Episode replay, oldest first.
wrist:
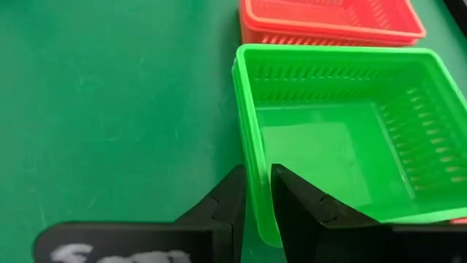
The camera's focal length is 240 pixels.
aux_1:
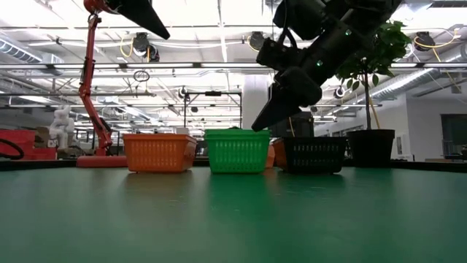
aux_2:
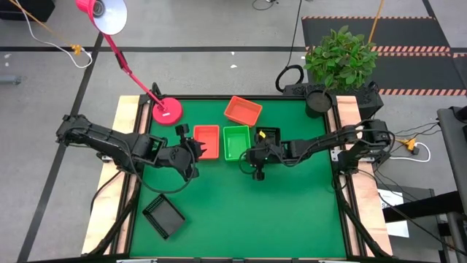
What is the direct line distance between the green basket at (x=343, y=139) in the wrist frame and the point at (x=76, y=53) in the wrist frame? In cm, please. approx. 23.8cm
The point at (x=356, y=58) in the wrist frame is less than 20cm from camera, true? yes
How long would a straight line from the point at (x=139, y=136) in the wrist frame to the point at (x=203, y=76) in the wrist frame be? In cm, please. approx. 7.7cm
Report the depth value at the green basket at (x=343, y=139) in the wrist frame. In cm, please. approx. 19.7cm
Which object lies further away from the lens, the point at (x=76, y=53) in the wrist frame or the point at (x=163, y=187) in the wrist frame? the point at (x=76, y=53) in the wrist frame
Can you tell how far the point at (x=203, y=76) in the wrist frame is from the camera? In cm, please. approx. 21.3cm
